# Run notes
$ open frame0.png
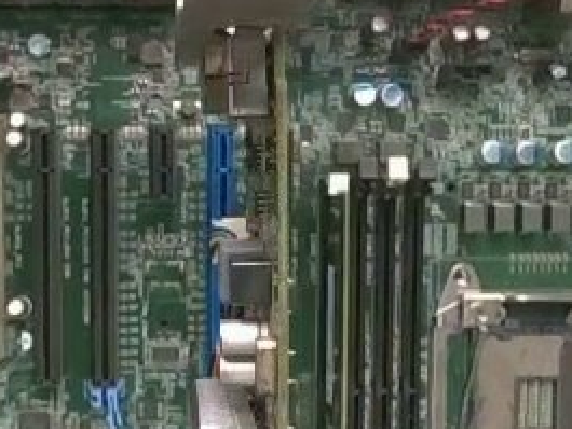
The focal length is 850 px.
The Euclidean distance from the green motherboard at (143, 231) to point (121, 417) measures 6.7 centimetres.
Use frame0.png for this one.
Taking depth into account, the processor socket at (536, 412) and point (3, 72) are 22.7 centimetres apart.
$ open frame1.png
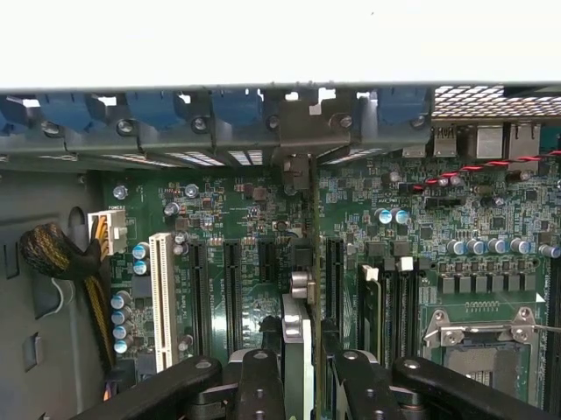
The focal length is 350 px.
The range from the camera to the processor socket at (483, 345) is 21.8 centimetres.
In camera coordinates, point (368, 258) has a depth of 21.1 centimetres.
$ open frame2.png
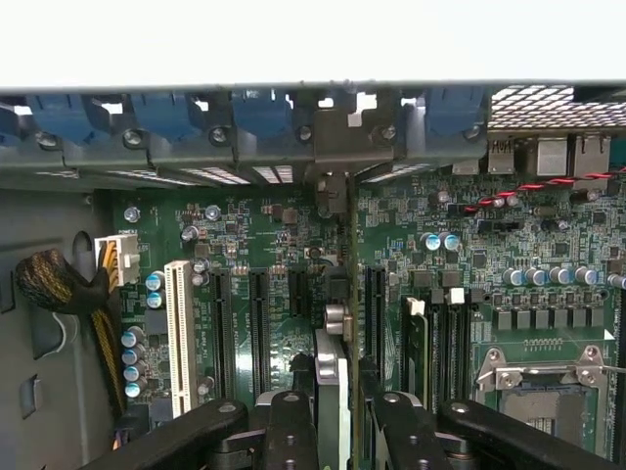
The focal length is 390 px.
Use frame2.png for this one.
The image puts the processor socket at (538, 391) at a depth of 21.4 centimetres.
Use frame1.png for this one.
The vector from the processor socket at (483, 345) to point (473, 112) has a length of 15.2 centimetres.
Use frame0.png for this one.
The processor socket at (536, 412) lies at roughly 32.3 centimetres from the camera.
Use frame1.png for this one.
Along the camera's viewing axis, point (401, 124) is 9.7 centimetres out.
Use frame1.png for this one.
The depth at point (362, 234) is 21.0 centimetres.
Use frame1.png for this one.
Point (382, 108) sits 8.8 centimetres from the camera.
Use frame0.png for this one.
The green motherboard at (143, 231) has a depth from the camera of 29.8 centimetres.
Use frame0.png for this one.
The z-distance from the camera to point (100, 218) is 29.1 centimetres.
